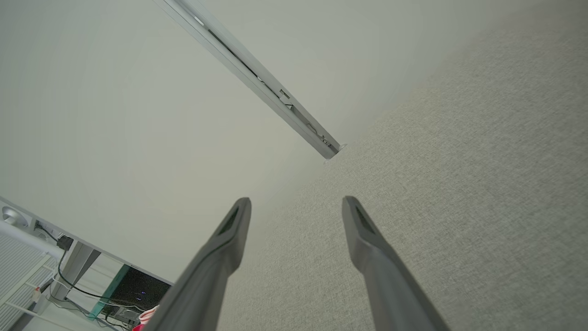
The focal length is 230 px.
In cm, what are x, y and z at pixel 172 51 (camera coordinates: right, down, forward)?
(-32.7, -30.9, 59.9)

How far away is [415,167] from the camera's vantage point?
26.0cm

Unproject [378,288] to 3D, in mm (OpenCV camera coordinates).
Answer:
(26, 37, 68)

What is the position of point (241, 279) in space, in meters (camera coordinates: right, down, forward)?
(-0.090, 0.197, 0.391)

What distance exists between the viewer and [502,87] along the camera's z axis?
243mm

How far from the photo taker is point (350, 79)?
63.8 cm

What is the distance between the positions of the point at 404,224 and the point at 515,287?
9.4 cm

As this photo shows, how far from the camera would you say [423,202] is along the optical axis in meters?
0.22

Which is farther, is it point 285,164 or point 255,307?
point 285,164

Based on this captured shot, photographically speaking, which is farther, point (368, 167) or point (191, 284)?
point (368, 167)

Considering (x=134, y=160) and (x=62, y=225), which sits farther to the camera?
(x=62, y=225)

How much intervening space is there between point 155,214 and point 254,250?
2.073ft

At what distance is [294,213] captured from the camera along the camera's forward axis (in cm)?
40.6

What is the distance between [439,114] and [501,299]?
22.7 centimetres

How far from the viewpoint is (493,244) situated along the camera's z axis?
0.514 feet

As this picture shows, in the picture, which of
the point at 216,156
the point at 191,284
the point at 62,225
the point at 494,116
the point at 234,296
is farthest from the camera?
the point at 62,225

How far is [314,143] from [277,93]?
0.636ft

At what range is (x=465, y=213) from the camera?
7.30 inches

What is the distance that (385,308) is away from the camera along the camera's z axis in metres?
0.06

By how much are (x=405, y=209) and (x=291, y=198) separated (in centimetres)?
25.6

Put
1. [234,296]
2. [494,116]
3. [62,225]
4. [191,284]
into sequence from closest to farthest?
[191,284] < [494,116] < [234,296] < [62,225]

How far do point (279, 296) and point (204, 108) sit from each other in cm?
57.1

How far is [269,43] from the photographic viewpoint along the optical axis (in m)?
0.59
